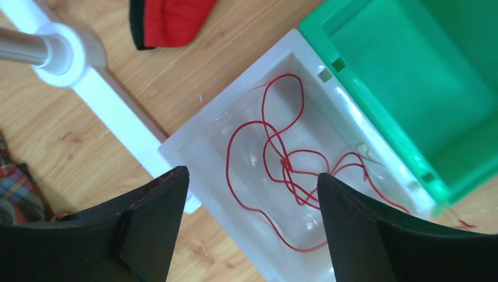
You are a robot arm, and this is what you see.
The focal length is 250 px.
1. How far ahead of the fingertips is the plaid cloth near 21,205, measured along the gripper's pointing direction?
About 2.6 cm
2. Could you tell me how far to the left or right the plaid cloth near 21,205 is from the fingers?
22.9 cm left
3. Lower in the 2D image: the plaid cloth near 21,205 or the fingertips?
The plaid cloth near 21,205
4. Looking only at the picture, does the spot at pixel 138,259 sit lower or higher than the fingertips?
Lower
